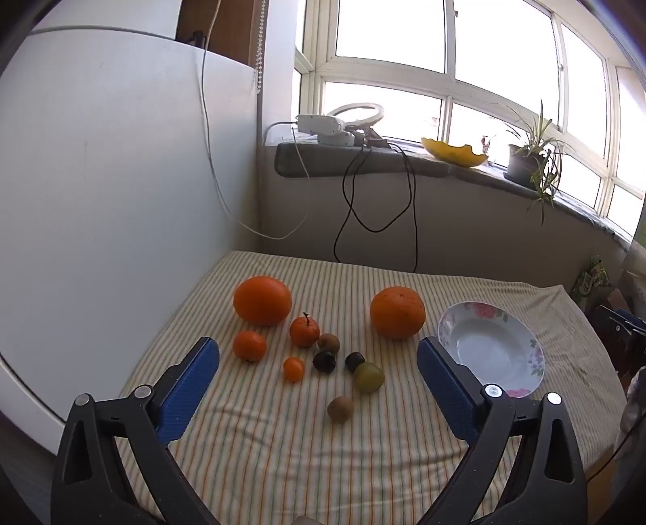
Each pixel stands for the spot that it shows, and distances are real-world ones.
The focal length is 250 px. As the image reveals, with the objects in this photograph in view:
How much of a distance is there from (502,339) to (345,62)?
132.9 centimetres

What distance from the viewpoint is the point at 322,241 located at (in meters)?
0.640

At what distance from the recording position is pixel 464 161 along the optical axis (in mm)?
484

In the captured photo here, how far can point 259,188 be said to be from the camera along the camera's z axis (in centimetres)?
60.5

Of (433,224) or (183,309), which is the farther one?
(433,224)

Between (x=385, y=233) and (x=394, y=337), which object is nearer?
(x=394, y=337)

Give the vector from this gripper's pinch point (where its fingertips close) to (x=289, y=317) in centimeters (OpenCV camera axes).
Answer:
(-3.8, 3.2, 19.2)

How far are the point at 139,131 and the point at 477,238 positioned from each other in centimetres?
73.5

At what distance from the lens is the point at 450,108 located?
96.2 cm

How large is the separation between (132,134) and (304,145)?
0.408 m

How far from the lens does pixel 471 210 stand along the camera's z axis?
526 mm

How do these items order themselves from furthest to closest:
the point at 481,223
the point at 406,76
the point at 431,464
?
the point at 406,76 → the point at 481,223 → the point at 431,464

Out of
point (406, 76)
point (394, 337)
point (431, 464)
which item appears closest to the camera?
point (431, 464)

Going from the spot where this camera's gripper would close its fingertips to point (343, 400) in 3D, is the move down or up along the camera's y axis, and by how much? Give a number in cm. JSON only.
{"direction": "down", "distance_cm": 9.1}

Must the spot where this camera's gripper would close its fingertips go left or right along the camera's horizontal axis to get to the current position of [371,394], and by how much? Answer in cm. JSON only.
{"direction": "right", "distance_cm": 5.4}

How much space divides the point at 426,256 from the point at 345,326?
1.326 ft

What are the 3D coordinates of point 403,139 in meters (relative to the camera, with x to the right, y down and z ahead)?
(0.454, -0.683, 1.141)

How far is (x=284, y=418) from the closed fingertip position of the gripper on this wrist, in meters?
0.132

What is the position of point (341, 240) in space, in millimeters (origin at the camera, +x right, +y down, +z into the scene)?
(59, -67, 631)

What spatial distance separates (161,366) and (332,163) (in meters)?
0.520

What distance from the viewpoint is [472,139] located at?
1024 mm

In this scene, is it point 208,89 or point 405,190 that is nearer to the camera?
point 208,89

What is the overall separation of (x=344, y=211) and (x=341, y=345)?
384mm

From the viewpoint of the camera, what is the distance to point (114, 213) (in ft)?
0.672

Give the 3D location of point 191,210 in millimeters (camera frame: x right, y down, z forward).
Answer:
(-206, -92, 358)

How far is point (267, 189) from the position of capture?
1.972 ft

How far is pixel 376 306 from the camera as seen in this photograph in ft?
0.944
